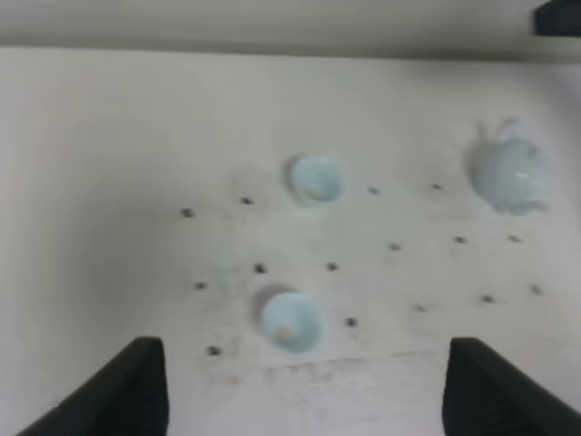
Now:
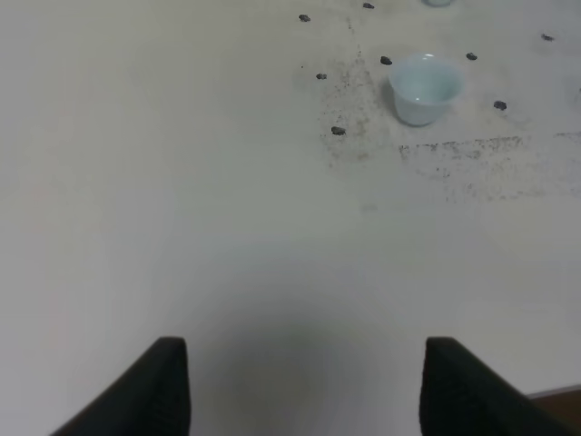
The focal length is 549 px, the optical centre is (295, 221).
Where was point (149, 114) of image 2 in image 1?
[31, 336]
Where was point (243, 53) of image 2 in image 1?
[129, 255]
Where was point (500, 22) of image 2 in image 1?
[358, 226]
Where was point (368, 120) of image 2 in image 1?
[241, 338]
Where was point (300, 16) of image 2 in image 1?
[184, 211]
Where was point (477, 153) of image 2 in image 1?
[329, 375]
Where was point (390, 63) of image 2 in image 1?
[265, 271]
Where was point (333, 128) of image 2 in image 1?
[210, 347]
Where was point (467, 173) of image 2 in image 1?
[320, 398]
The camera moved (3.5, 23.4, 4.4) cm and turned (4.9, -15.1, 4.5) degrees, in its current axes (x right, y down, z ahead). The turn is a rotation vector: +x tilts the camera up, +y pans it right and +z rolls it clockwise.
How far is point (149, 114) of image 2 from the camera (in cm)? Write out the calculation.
Same point in image 1: (31, 336)
Lens distortion: small
Without the rotation = (31, 336) rotated by (-4.9, 15.1, -4.5) degrees = (199, 388)
Shift in y = 388 - 114 = 274 px
Pixels from centre = 388 - 221 = 167 px
Depth = (focal length · move down - pixels from centre · move ahead) / shift = (549 · 23.4 - 167 · 4.4) / 274 = (12846.6 - 734.8) / 274 = 12111.8 / 274 = 44.2 cm
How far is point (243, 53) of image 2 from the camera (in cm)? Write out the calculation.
Same point in image 1: (129, 255)
Lens distortion: small
Without the rotation = (129, 255) rotated by (-4.9, 15.1, -4.5) degrees = (282, 307)
Shift in y = 307 - 53 = 254 px
Pixels from centre = 307 - 221 = 86 px
Depth = (focal length · move down - pixels from centre · move ahead) / shift = (549 · 23.4 - 86 · 4.4) / 254 = (12846.6 - 378.4) / 254 = 12468.2 / 254 = 49.1 cm
